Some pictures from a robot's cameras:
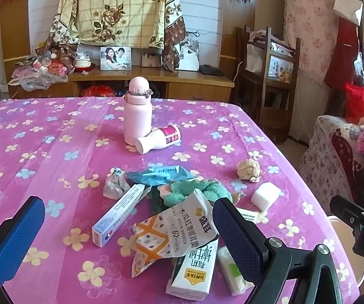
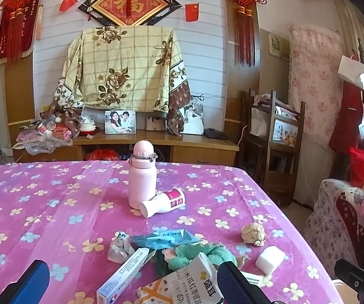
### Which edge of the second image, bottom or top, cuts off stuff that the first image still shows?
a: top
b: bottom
b

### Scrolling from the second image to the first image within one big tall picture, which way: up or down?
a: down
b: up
a

